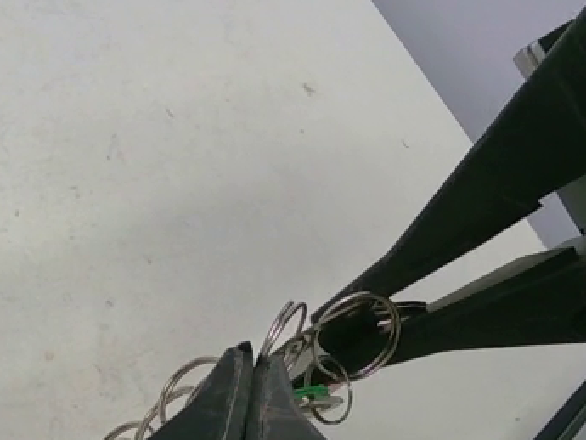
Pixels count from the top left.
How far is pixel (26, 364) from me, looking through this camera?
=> around 11.5 in
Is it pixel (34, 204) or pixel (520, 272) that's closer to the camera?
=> pixel (520, 272)
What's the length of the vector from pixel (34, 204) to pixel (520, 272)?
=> around 10.6 in
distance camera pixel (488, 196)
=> around 5.5 in
